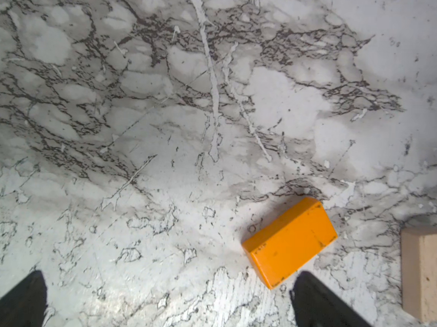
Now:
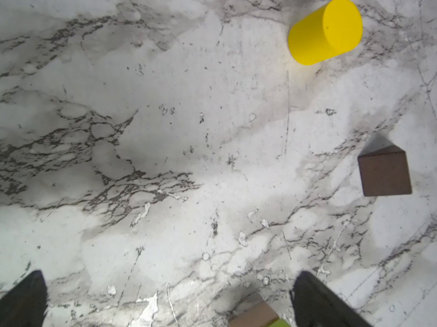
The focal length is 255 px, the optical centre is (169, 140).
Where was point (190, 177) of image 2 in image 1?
[399, 101]
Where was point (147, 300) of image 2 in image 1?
[348, 183]
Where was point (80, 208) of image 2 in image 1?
[321, 92]
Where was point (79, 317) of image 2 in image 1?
[301, 174]
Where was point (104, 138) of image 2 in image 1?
[348, 47]
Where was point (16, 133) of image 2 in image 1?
[295, 22]
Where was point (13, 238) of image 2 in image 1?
[275, 97]
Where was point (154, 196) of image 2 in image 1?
[371, 105]
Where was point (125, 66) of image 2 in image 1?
[374, 0]
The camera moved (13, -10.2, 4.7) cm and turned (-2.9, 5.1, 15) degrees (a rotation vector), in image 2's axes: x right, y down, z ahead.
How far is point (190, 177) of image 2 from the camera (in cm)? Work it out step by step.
Match in image 1: (399, 101)
Lens distortion: small
With the camera's turn undone = (399, 101) rotated by (2.9, -5.1, -15) degrees = (346, 39)
Disparity in x = 346 - 190 = 156 px
Pixels from centre = 346 - 169 = 177 px
Depth = (focal length * move right - pixels from centre * move ahead) / disparity = (255 * 13 - 177 * 4.7) / 156 = (3315 - 831.9) / 156 = 2483.1 / 156 = 15.9 cm
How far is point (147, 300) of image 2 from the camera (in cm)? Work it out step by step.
Match in image 1: (348, 183)
Lens distortion: small, but non-square pixels can throw off triangulation
Estimated depth ≈ 15.2 cm
